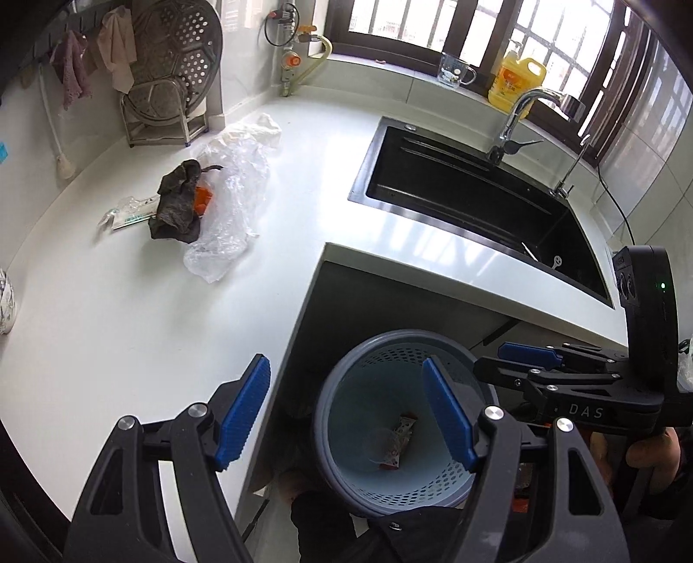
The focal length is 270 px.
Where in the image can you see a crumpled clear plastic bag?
(234, 203)

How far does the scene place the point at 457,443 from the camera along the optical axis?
0.07m

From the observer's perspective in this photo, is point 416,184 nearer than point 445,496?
No

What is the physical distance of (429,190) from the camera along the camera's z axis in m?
0.73

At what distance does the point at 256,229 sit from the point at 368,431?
1.525ft

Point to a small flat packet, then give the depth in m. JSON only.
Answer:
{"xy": [129, 214], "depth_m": 0.315}

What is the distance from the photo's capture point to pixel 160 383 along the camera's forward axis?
0.21m

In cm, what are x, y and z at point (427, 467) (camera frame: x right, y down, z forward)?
(14.3, 31.2, 37.6)

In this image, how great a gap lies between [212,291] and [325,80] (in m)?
0.72

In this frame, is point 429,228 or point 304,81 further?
point 304,81

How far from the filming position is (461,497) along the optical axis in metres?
0.24

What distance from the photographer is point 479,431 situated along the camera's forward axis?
0.225ft

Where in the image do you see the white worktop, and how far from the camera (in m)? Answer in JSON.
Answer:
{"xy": [129, 328], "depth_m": 0.227}

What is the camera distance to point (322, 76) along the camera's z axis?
0.60m

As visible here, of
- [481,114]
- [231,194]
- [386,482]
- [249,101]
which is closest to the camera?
[231,194]

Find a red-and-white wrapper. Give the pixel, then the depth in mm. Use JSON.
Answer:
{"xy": [400, 439], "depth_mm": 514}

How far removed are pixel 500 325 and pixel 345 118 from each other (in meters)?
0.60

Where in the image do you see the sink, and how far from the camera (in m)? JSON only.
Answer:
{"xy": [468, 203], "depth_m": 0.723}

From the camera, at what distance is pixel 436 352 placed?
1.247ft

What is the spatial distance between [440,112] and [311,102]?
15.10 inches

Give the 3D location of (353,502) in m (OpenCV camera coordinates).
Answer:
(0.008, 0.244, 0.232)

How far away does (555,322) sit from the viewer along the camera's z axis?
0.35m
